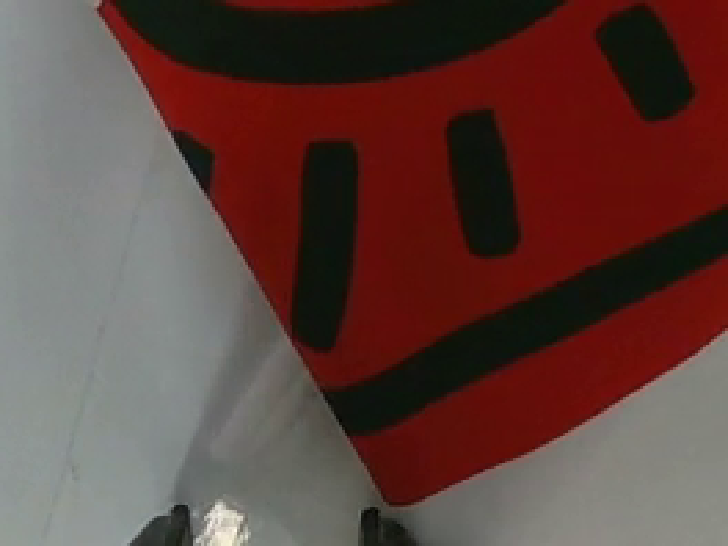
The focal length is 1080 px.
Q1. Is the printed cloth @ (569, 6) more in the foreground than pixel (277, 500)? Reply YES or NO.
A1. YES

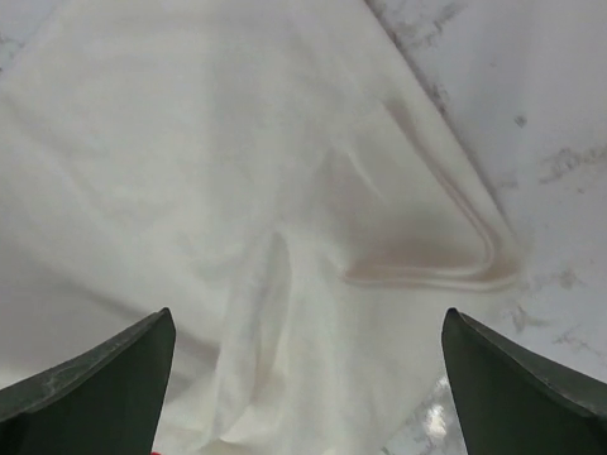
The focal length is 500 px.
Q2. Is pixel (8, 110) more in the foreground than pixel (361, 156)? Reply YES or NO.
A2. NO

